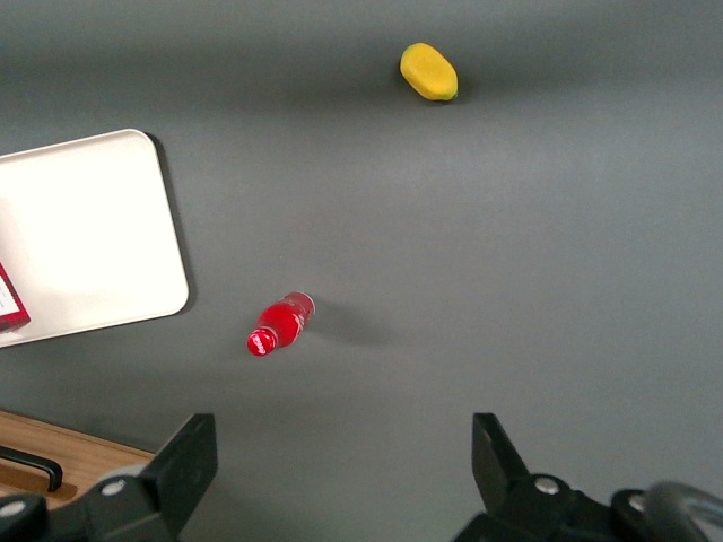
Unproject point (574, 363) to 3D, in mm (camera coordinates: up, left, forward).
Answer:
(-131, -283, 618)

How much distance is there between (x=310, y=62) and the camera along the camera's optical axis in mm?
583

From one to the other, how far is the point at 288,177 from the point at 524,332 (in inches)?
15.12

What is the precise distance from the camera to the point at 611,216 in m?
0.587

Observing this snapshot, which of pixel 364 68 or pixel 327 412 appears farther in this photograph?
pixel 327 412

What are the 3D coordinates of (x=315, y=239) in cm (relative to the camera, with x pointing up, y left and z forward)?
(3.8, 7.2, 61.2)

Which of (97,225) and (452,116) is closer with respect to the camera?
(452,116)

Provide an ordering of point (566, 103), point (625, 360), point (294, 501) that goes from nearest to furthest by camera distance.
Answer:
point (566, 103) < point (625, 360) < point (294, 501)

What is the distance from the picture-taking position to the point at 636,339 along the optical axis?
2.004 ft

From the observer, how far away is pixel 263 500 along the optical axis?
66.9cm

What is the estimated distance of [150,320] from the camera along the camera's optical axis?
642 mm

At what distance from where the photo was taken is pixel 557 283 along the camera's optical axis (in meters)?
0.603

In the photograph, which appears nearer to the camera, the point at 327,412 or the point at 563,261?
the point at 563,261

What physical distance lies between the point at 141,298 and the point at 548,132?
23.44 inches

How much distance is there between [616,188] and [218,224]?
0.529 metres

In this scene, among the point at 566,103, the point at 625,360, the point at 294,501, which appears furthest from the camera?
the point at 294,501

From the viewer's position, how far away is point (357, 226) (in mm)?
607

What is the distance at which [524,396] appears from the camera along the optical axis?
62.9cm

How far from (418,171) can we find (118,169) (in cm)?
40.7

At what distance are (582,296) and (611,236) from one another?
3.41 inches

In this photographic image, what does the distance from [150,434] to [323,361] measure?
0.935 ft

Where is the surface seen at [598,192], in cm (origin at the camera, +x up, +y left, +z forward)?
(9.8, -29.8, 58.4)

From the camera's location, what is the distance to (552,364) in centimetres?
62.0
